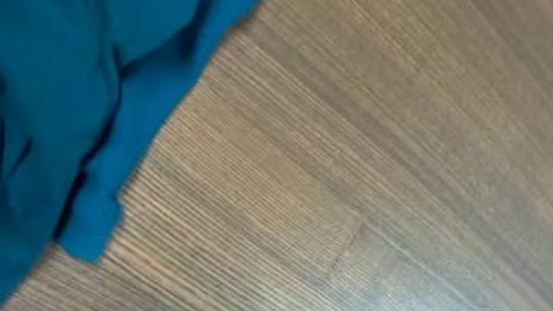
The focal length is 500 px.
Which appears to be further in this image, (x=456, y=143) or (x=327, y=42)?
(x=456, y=143)

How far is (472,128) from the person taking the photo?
352mm

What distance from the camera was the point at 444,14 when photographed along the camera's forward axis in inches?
13.57

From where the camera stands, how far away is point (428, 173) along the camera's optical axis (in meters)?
0.332

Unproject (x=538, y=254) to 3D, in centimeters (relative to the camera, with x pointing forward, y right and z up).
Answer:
(38.0, 20.5, -7.8)

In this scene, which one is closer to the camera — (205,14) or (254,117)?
(205,14)

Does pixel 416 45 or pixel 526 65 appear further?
pixel 526 65

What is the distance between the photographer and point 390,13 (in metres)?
0.323

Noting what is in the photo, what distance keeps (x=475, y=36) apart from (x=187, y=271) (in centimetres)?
26.0

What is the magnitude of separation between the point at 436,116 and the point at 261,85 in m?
0.132

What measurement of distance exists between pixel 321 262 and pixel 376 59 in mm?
131

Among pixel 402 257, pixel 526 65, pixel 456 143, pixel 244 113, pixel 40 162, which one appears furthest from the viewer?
pixel 526 65

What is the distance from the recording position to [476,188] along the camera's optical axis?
35.2cm

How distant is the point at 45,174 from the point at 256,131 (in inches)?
4.45

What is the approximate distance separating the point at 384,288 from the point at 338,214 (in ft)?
0.194

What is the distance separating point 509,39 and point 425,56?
0.088 meters

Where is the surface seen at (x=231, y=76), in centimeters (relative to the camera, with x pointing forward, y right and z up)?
(27.1, -2.4, 4.3)

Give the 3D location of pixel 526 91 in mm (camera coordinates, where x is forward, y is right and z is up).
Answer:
(380, 194, 50)

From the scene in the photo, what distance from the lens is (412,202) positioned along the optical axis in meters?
0.324

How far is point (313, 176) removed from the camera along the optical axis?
0.291 metres

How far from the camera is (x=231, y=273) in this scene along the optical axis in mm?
266

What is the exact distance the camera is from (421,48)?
334 millimetres

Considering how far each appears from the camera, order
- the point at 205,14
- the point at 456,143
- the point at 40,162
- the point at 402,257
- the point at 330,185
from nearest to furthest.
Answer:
the point at 40,162 → the point at 205,14 → the point at 330,185 → the point at 402,257 → the point at 456,143
